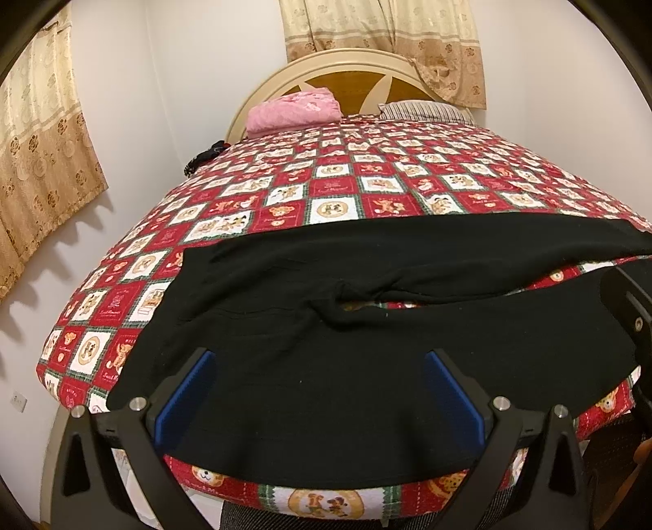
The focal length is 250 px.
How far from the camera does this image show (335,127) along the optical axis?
1106 mm

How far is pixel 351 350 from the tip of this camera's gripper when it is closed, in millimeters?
70

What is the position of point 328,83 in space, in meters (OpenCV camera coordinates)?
(0.069, -1.349, 1.342)

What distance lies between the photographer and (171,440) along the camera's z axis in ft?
0.196

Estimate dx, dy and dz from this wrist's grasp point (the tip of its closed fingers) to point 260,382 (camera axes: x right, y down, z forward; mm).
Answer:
(-45, 47, 49)

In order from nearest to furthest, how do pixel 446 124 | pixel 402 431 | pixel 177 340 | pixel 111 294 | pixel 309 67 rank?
1. pixel 402 431
2. pixel 177 340
3. pixel 111 294
4. pixel 446 124
5. pixel 309 67

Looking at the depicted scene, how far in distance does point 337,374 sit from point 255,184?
0.514m

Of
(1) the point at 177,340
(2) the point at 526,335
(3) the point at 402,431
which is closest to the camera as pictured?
(3) the point at 402,431

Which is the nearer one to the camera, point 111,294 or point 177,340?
point 177,340

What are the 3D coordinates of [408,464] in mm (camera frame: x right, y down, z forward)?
(58, 118, 119)

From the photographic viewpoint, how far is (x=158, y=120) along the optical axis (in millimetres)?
1385

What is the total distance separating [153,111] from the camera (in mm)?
1298

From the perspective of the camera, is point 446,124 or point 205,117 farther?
point 205,117

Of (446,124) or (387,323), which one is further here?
(446,124)

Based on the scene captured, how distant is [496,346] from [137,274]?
0.504m

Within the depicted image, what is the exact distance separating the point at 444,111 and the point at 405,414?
1.643 meters

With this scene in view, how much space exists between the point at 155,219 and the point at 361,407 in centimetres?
66.5

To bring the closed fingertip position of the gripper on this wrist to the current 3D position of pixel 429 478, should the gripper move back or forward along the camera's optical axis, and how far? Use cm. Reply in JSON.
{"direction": "back", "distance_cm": 2.3}

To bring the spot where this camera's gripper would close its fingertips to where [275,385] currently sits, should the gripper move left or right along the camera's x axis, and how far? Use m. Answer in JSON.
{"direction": "left", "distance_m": 0.033}

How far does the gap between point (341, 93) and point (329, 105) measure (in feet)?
1.064

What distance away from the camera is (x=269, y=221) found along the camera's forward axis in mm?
399

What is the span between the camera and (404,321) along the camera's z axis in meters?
0.198

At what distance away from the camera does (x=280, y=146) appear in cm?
92.9

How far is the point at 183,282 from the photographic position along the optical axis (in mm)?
293

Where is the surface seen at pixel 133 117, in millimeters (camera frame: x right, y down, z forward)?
(-1320, -1146, 1114)

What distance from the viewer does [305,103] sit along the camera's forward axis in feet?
3.950

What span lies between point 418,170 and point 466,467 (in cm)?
56.2
